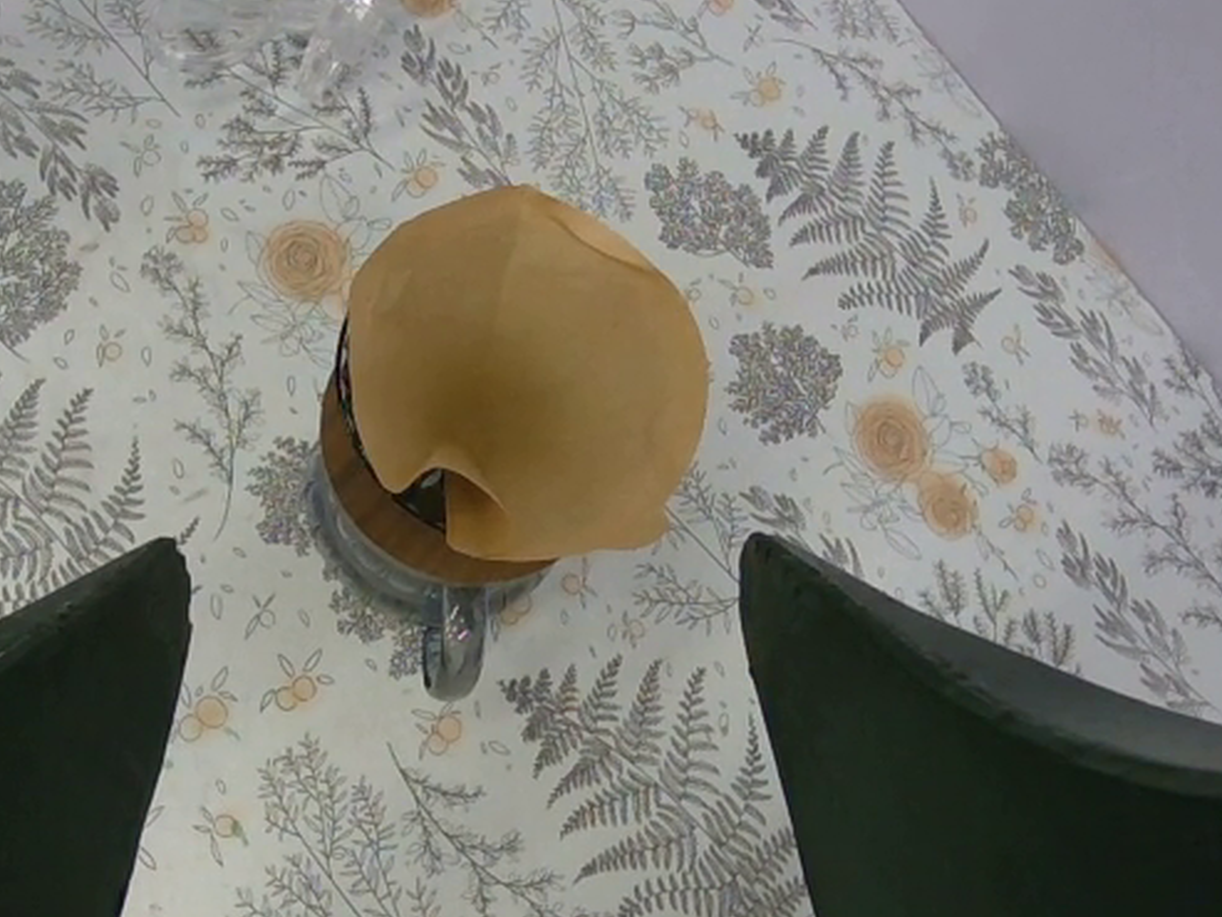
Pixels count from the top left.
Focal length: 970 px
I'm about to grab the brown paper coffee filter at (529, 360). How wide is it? approx. 9.5 cm
